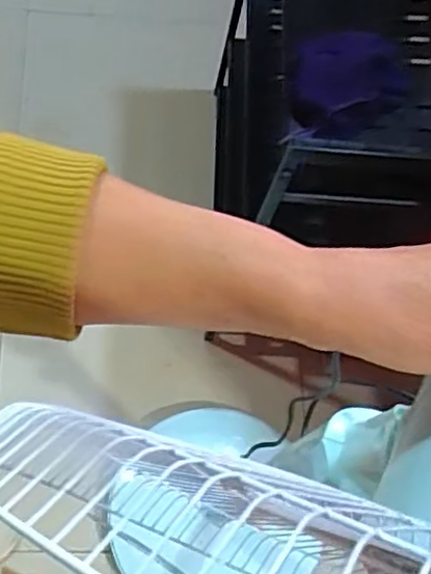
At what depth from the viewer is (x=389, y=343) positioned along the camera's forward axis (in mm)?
286

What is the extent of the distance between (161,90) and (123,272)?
1.422m

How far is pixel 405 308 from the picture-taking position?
0.283 m

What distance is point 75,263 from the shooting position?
28.1cm

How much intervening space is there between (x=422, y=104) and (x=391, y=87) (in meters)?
0.050

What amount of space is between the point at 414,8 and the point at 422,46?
0.270ft

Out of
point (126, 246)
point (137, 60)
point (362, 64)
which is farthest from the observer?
point (137, 60)

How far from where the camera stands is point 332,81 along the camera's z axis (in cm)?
83.4

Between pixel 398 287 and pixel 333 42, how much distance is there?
661 mm

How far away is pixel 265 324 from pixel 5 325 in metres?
0.118

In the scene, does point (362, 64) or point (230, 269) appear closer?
point (230, 269)

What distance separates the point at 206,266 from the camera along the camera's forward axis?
0.283 meters

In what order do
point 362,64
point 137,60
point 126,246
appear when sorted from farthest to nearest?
point 137,60 → point 362,64 → point 126,246

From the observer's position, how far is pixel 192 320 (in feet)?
0.998

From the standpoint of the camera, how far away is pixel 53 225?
0.927 ft

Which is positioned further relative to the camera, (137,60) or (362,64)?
(137,60)

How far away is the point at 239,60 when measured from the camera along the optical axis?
1.454 m

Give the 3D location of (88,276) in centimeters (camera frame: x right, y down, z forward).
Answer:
(-5.3, -0.4, 28.3)

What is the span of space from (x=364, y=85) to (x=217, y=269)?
613mm

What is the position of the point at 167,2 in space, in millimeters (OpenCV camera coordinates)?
(-116, -656, 1655)

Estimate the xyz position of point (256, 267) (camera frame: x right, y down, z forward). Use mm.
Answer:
(16, -8, 284)

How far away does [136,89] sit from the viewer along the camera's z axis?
1639 mm
